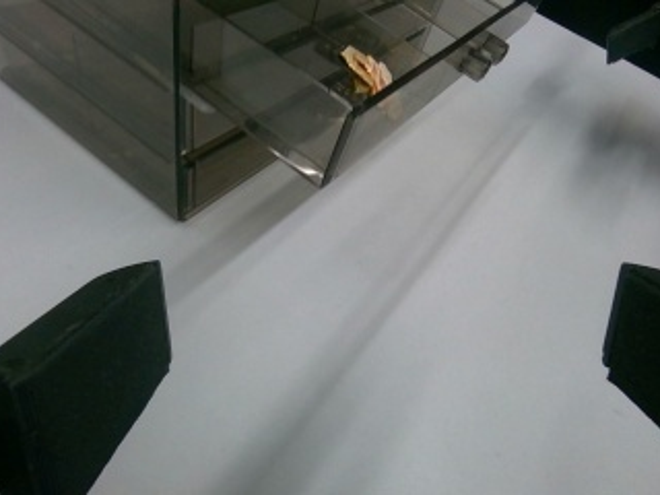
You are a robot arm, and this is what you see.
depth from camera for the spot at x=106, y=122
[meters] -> The depth is 0.195 m.
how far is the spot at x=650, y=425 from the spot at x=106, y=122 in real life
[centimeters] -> About 28.7 cm apart.
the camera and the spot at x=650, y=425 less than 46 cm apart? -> Yes.
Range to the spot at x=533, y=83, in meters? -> Close to 0.393 m.
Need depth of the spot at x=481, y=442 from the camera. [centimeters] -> I'd estimate 18.4 cm.
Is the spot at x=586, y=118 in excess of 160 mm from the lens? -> Yes.
